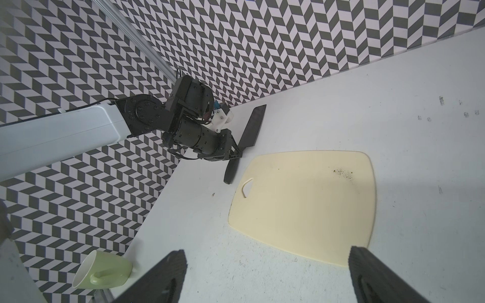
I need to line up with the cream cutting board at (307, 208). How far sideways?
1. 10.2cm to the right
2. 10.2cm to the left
1
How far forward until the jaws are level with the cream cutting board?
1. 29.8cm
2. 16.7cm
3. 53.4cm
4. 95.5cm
2
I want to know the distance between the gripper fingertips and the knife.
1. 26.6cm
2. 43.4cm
2
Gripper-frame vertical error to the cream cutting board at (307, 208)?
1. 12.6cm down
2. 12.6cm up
1
